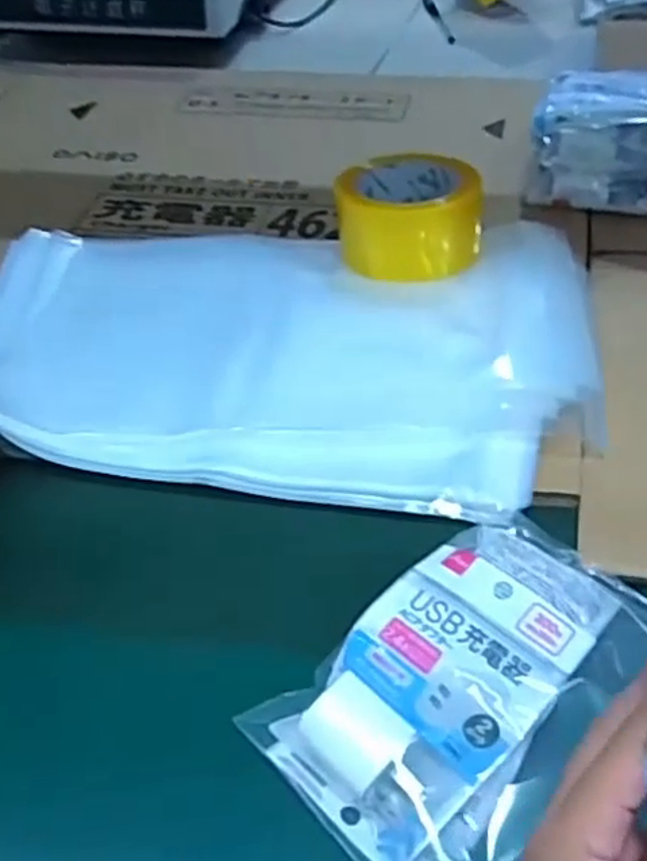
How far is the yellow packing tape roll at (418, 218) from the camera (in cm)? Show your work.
Edges: (336, 215), (483, 215)
Physical size ≈ 11.2 cm
Size in pixels = 483 - 336 = 147 px
Focal length ≈ 820 px
Distance = focal length · physical size / size in pixels = 820 · 11.2 / 147 = 62.5 cm
